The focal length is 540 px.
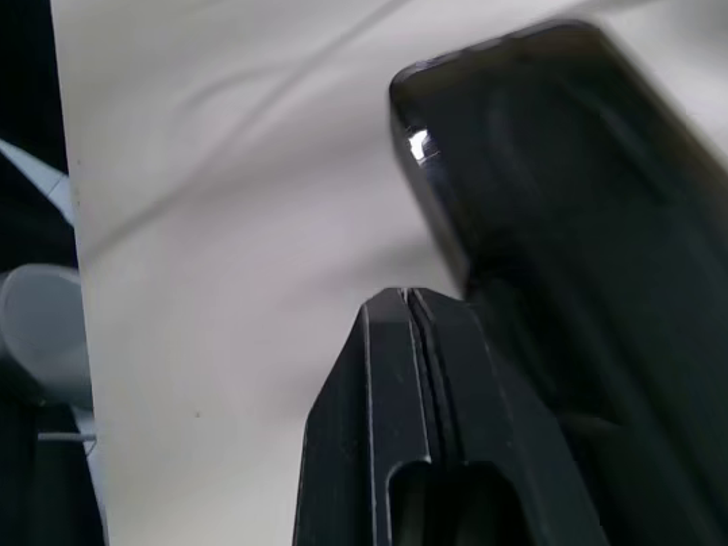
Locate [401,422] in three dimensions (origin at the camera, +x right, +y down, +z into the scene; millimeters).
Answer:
(4, 17, 61)

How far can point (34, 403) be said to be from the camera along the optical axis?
340 mm

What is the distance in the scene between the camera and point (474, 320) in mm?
75

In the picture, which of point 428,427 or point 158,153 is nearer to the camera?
point 428,427

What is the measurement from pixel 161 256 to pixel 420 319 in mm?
140

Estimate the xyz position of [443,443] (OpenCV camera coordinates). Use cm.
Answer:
(0.9, 1.9, 6.0)

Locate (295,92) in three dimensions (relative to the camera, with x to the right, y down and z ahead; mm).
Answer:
(-28, -73, 215)

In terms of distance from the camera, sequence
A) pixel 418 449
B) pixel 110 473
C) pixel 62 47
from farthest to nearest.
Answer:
pixel 62 47, pixel 110 473, pixel 418 449

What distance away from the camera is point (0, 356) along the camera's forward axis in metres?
0.323

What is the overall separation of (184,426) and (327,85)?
0.139 m

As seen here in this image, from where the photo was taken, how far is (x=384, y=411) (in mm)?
62

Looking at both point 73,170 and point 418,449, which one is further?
point 73,170

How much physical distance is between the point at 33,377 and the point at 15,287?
0.061 meters

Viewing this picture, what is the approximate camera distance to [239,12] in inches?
9.49

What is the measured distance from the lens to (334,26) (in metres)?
0.229

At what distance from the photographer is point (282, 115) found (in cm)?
21.0

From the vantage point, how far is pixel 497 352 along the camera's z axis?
0.070 meters

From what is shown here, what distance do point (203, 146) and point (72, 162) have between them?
0.058 m

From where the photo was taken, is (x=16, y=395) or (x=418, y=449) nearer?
(x=418, y=449)

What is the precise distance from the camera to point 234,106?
216mm

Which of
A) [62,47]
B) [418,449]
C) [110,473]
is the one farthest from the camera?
[62,47]

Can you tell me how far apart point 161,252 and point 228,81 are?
0.270 feet
